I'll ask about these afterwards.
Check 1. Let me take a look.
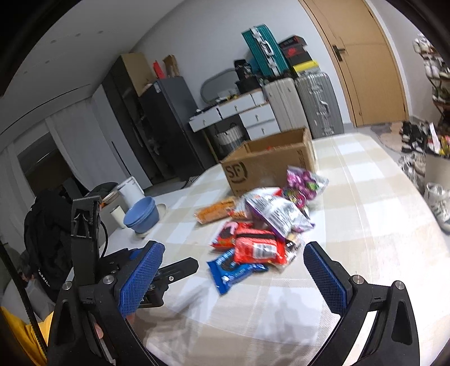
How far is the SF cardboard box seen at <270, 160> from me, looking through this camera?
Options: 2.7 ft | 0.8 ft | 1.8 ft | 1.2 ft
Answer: 1.2 ft
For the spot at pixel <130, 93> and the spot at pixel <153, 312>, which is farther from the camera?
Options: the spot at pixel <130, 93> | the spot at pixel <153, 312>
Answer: the spot at pixel <130, 93>
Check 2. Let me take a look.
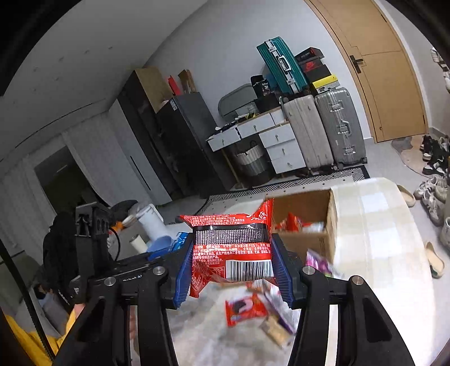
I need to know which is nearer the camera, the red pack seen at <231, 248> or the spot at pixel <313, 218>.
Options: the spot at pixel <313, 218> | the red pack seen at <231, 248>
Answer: the red pack seen at <231, 248>
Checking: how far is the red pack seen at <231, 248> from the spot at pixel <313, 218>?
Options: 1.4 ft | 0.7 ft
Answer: 1.4 ft
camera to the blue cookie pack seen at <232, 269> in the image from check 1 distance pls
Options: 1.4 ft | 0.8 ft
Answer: 0.8 ft
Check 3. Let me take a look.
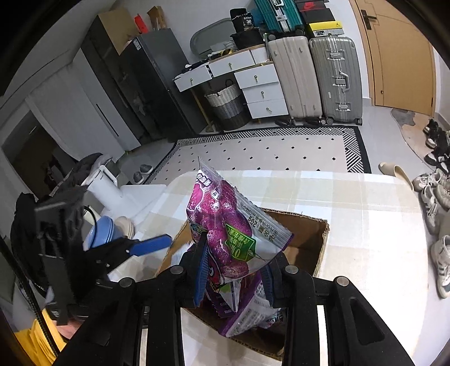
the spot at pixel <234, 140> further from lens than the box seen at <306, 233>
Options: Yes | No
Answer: Yes
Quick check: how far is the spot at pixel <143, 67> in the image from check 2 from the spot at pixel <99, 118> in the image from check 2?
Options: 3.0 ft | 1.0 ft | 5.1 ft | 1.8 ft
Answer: 5.1 ft
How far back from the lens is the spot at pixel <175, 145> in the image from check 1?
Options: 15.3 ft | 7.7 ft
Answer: 7.7 ft
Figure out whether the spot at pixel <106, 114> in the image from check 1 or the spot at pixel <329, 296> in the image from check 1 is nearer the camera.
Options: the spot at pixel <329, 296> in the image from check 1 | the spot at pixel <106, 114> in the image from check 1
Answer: the spot at pixel <329, 296> in the image from check 1
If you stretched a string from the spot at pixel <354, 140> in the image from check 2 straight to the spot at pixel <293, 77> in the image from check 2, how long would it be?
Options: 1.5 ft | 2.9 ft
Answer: 2.9 ft
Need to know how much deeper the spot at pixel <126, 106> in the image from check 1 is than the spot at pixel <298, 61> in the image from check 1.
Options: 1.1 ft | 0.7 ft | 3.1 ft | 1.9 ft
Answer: 3.1 ft
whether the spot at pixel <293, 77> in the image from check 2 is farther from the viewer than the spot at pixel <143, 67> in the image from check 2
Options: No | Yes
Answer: No
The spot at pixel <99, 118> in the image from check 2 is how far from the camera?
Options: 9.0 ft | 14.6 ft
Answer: 9.0 ft
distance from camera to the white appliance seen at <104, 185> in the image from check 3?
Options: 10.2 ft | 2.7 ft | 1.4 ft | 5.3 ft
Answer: 2.7 ft
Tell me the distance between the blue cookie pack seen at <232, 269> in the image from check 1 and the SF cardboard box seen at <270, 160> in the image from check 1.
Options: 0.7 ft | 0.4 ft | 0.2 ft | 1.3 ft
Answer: 0.7 ft
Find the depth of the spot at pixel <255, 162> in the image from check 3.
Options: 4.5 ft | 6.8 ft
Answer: 4.5 ft
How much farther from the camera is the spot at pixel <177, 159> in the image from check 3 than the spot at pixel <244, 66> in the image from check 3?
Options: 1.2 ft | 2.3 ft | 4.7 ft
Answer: 2.3 ft
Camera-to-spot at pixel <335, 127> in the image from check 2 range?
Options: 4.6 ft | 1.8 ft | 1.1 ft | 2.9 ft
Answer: 4.6 ft
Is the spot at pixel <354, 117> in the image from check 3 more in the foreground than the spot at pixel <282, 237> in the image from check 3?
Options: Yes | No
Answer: No
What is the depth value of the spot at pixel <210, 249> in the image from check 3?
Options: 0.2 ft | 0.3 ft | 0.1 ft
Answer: 0.3 ft
